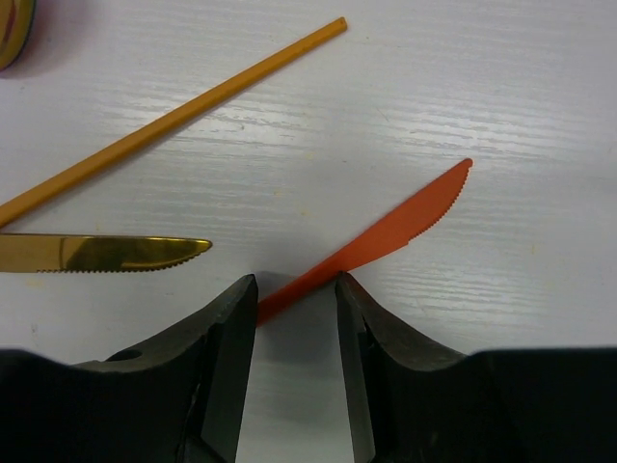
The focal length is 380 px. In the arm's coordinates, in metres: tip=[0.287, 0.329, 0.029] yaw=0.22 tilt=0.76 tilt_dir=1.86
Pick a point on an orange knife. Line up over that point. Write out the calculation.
Orange knife: pixel (422, 209)
Going straight down, the gripper lands at: (297, 283)
Offset right in the picture ≈ 0.048 m
Offset up in the picture ≈ 0.028 m
Picture right, in the arm's axes = (cos(yaw), sin(yaw)) = (cos(0.22), sin(0.22)) = (0.976, 0.218)
Picture up, in the arm's axes = (-sin(yaw), cos(yaw)) = (-0.218, 0.976)
Move = offset right × picture right + offset up × picture up = 0.048 × (0.976, 0.218) + 0.028 × (-0.218, 0.976) = (0.041, 0.038) m
Goal = tip + move = (0.287, 0.329) + (0.041, 0.038) = (0.328, 0.367) m
Distance to move = √(0.041² + 0.038²) = 0.056 m
Lined up to begin with (within 0.02 m)? 0.056 ≥ 0.02, so no
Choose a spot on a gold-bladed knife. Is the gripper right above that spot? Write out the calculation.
Gold-bladed knife: pixel (24, 253)
Going straight down, the gripper lands at: (297, 283)
Offset right in the picture ≈ -0.108 m
Offset up in the picture ≈ 0.013 m
Picture right, in the arm's axes = (cos(yaw), sin(yaw)) = (cos(0.22), sin(0.22)) = (0.976, 0.218)
Picture up, in the arm's axes = (-sin(yaw), cos(yaw)) = (-0.218, 0.976)
Move = offset right × picture right + offset up × picture up = -0.108 × (0.976, 0.218) + 0.013 × (-0.218, 0.976) = (-0.108, -0.011) m
Goal = tip + move = (0.287, 0.329) + (-0.108, -0.011) = (0.179, 0.318) m
Distance to move = √((-0.108)² + (-0.011)²) = 0.109 m
Lined up (within 0.02 m)? 0.109 ≥ 0.02, so no
